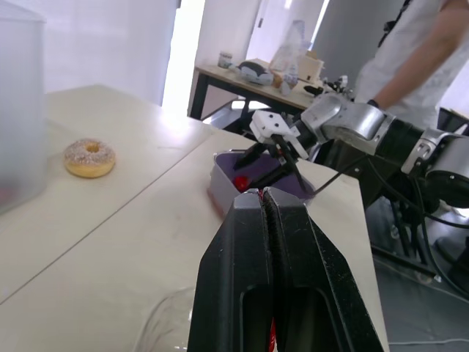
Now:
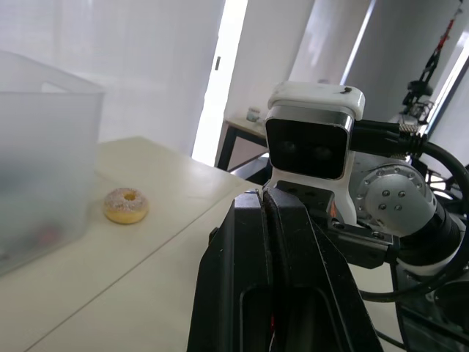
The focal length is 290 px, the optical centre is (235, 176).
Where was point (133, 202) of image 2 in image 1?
[97, 154]
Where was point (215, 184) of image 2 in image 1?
[188, 133]
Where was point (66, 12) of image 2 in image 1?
out of view
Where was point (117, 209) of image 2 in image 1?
[79, 162]
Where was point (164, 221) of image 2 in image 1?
[134, 173]
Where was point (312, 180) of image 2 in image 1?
moved
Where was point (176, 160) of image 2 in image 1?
[144, 109]
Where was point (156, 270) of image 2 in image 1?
[128, 224]
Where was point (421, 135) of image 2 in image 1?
moved
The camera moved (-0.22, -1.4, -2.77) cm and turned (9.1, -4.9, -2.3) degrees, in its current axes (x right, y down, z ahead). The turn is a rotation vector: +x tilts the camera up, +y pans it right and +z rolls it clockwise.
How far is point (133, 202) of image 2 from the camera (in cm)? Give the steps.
Match in image 1: (97, 154)
Lens distortion: small
Corrected for the turn = (97, 154) rotated by (-9.1, 4.9, 2.3) degrees = (126, 195)
Disparity in x = 126 - 133 = -7 px, too small to triangulate
Estimated depth ≈ 49.9 cm
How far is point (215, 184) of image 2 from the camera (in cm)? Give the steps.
Match in image 1: (188, 133)
Lens distortion: small
Corrected for the turn = (188, 133) rotated by (-9.1, 4.9, 2.3) degrees = (214, 178)
Disparity in y = 178 - 184 = -6 px, too small to triangulate
Estimated depth ≈ 73.6 cm
